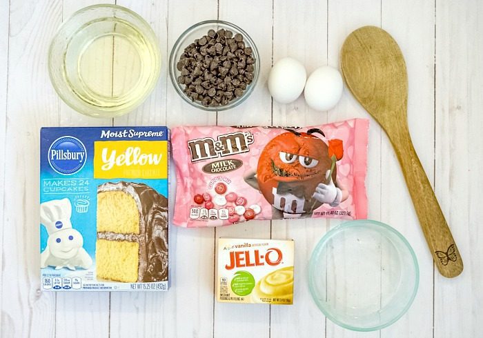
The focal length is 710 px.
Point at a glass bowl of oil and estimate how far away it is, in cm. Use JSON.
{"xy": [105, 61], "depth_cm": 83.5}
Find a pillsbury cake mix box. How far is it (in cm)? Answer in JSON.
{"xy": [103, 208], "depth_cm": 80.5}
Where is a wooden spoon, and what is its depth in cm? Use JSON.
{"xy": [390, 111], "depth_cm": 83.6}
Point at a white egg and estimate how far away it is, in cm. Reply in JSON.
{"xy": [287, 80], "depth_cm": 79.7}
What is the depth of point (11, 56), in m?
0.849
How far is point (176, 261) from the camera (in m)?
0.841
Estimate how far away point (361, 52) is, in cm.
83.6
